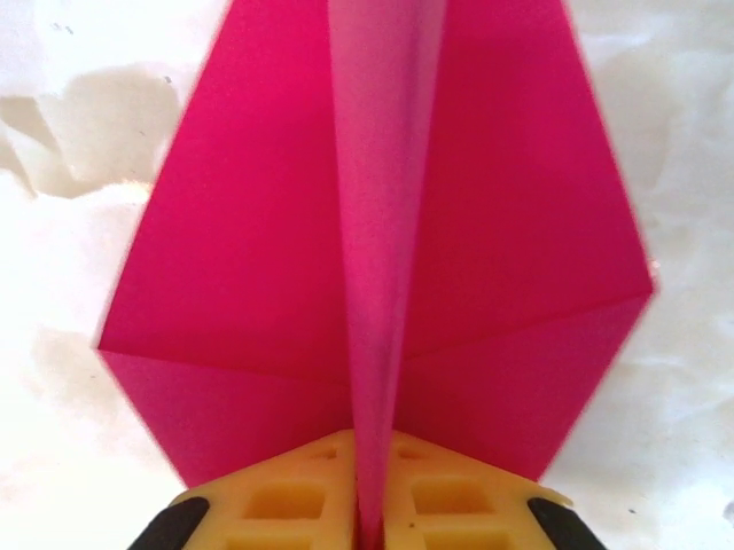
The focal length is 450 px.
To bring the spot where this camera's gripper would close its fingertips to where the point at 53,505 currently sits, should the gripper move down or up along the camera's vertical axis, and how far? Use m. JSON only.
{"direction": "down", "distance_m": 0.018}

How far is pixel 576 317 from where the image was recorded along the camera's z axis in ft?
0.289

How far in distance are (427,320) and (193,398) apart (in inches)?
2.12

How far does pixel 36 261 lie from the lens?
0.318 ft

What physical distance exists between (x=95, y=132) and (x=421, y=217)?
0.069 metres

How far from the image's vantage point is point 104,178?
0.306ft

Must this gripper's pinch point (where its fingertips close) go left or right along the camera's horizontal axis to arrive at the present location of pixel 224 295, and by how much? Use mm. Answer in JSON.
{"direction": "left", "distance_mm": 31}

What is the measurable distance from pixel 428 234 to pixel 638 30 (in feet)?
0.181

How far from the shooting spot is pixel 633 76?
85 mm

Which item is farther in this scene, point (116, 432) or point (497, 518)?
point (116, 432)

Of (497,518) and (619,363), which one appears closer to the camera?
(497,518)

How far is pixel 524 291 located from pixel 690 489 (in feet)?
0.198

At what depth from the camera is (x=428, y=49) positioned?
0.270 ft

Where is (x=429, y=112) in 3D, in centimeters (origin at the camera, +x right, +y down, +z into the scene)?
(1.2, -3.1, 8.4)

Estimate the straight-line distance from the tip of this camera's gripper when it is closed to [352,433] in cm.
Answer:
1.0

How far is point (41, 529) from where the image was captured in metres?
0.107

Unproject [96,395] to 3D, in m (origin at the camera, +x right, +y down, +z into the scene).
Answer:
(-0.061, 0.026, 0.101)

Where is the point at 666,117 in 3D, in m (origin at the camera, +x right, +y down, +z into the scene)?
(0.058, -0.031, 0.086)

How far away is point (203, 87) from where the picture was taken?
8.9 centimetres

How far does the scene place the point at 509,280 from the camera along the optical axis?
0.087m

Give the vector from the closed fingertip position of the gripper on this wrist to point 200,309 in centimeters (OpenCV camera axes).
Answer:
(-3.6, -2.9, 0.2)

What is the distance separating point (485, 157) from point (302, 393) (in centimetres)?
6.1

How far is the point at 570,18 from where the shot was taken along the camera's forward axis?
0.275ft

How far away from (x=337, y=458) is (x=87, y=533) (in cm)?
7.5
